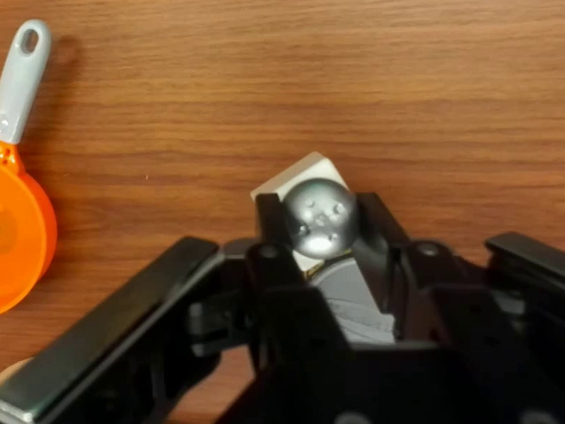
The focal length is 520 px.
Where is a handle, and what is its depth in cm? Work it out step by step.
Pixel: (25, 59)
Edges: (0, 139), (39, 20)
Apparent size = √((39 − 0)² + (139 − 20)²) = 125 px
Actual size ≈ 6.5 cm
Distance = focal length × actual size ÷ apparent size = 520 × 6.5 ÷ 125 = 27.0 cm
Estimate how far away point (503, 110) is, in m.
0.258
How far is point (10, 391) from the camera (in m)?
0.083
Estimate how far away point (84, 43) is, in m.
0.283
